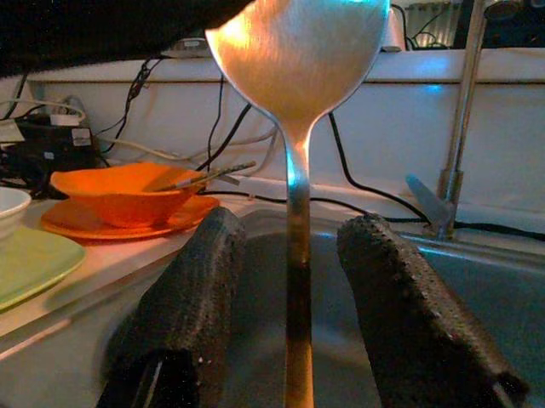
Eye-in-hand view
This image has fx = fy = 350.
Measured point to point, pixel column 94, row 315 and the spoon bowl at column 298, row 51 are 235mm apart.
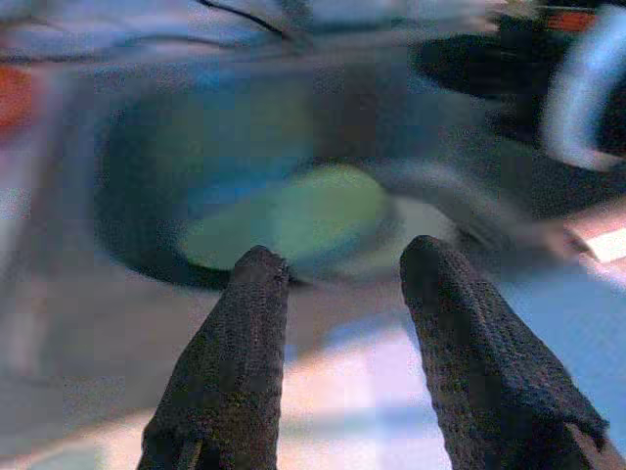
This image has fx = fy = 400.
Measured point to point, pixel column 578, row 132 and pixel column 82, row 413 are 215mm apart.
